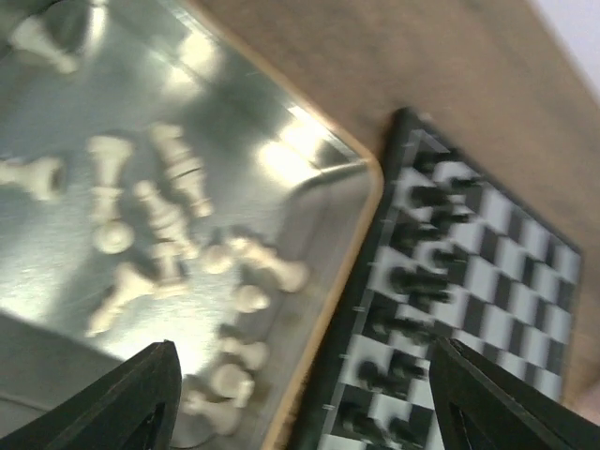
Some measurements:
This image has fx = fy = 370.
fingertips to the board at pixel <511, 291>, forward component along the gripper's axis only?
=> about 20.2 cm
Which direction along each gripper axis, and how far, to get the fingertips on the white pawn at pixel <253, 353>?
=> 2.9 cm left, 7.9 cm down, 8.6 cm forward
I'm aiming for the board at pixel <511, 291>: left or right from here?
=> right
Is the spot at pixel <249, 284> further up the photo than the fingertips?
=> yes
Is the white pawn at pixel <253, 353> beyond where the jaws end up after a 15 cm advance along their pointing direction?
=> no
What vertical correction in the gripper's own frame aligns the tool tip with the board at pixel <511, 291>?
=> 11.7 cm down
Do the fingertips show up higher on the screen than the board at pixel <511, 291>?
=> no
